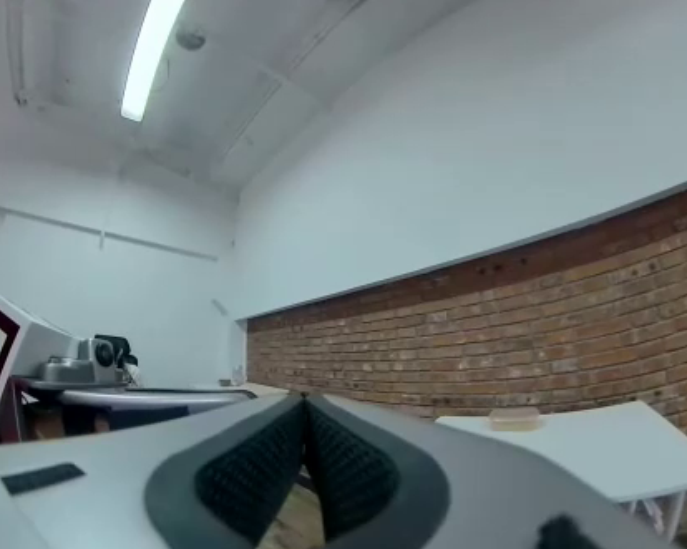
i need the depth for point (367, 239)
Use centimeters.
152.2 centimeters.
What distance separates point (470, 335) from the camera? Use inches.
46.0 inches.
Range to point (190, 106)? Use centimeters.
188.5 centimeters.
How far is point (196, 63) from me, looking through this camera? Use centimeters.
151.1 centimeters.
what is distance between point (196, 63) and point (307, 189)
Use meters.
1.501 meters.
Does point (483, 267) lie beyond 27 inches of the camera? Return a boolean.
True
